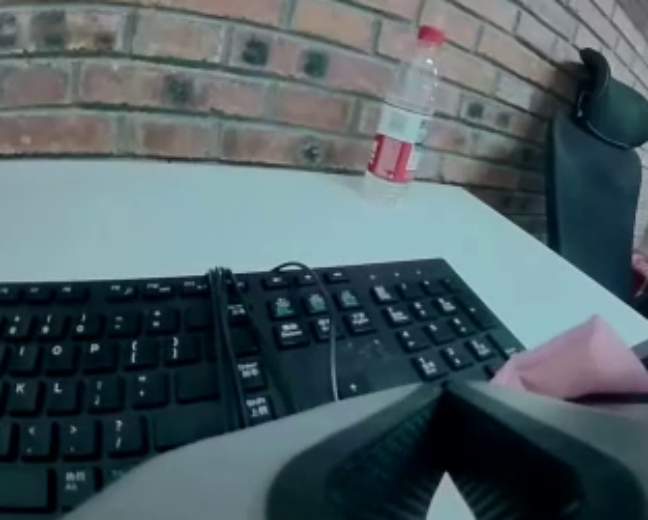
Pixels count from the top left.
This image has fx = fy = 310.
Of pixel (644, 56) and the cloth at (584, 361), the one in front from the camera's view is the cloth at (584, 361).
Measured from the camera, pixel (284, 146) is 43.9 cm away.
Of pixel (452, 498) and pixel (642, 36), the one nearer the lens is pixel (452, 498).
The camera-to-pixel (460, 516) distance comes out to 11.2 cm.
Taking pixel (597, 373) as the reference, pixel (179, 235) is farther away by 17.1 cm.
